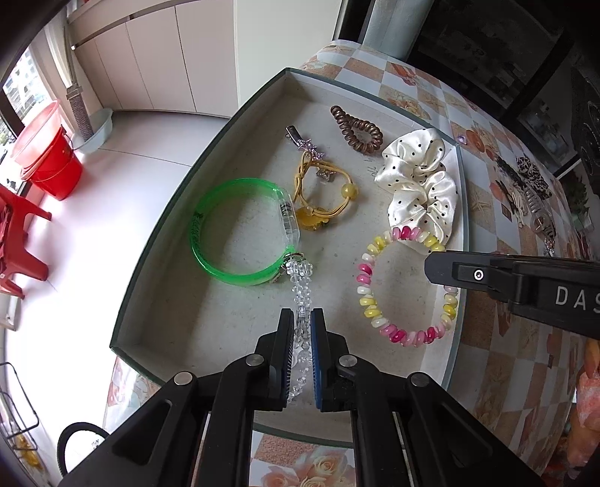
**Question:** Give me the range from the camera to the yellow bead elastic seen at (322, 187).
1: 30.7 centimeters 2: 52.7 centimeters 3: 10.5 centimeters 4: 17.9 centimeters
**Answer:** 4

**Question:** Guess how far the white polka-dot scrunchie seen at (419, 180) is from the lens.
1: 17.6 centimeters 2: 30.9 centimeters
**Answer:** 1

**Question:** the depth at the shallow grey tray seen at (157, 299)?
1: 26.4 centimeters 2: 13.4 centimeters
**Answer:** 2

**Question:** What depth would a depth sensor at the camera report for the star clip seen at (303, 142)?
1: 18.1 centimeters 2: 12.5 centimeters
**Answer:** 1

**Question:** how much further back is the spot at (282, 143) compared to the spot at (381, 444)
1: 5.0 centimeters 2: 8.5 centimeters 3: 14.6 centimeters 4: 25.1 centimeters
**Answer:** 3

